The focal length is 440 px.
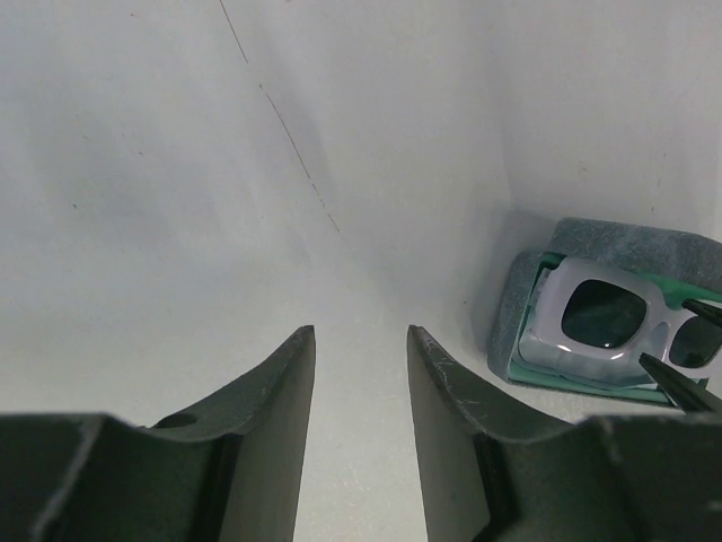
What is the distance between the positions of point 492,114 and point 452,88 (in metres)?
0.023

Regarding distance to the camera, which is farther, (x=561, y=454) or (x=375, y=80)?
(x=375, y=80)

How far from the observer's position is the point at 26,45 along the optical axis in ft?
0.424

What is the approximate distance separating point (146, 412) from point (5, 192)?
8.9 centimetres

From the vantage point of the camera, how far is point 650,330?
0.729 ft

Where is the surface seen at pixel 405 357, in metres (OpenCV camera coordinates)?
(0.019, 0.037, 0.202)

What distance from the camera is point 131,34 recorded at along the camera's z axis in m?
0.138

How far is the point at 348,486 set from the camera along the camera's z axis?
8.15 inches

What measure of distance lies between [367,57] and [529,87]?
0.078m

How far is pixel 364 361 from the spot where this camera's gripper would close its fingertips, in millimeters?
50

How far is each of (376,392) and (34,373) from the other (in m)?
0.132

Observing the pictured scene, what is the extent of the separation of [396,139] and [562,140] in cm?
8.7

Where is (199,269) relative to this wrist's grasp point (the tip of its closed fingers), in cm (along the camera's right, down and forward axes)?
(-5.9, -2.0, 1.2)

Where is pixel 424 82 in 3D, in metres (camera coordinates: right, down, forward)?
(0.025, -0.078, 0.177)

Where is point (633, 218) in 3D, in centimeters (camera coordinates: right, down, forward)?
(14.6, -3.1, 23.5)

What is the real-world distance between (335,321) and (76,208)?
0.336 ft

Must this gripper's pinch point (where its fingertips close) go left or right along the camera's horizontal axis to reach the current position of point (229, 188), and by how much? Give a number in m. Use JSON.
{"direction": "left", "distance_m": 0.047}

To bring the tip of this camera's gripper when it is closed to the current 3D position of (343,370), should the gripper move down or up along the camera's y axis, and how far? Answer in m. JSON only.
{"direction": "down", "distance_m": 0.024}

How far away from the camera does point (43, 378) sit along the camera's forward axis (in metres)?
0.151

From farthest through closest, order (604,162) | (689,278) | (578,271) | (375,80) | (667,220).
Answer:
(667,220), (604,162), (578,271), (375,80), (689,278)

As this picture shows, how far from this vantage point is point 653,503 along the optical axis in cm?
3.0

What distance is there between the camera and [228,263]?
0.165m

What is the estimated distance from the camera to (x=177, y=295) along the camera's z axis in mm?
161

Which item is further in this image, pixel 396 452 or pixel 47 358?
pixel 396 452

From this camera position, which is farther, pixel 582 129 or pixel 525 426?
pixel 582 129

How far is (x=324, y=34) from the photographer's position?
6.24 inches

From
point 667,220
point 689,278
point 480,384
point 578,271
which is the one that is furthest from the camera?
point 667,220
